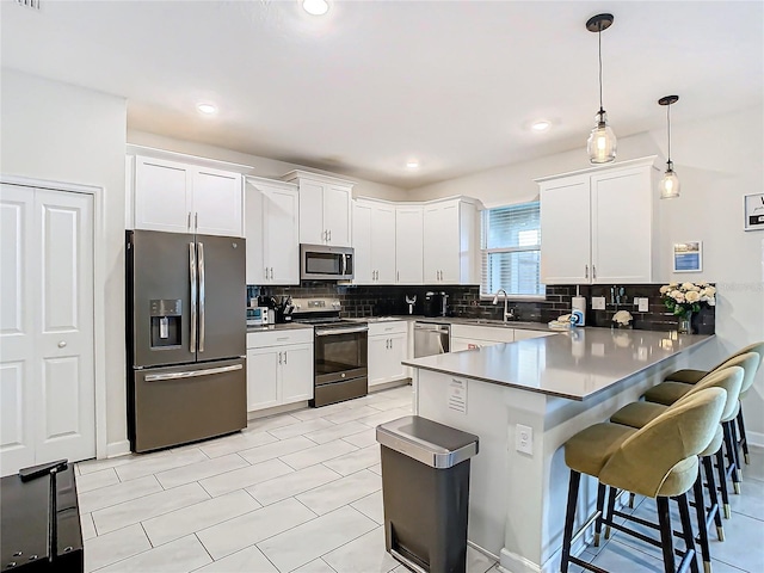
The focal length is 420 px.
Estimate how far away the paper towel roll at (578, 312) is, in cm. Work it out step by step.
Opposite edges: (579, 295), (579, 326)
Actual size ≈ 32.7 cm
Apparent size = 326 - 295 = 31 px
Depth = focal length * actual size / apparent size = 420 * 32.7 / 31 = 443.0 cm
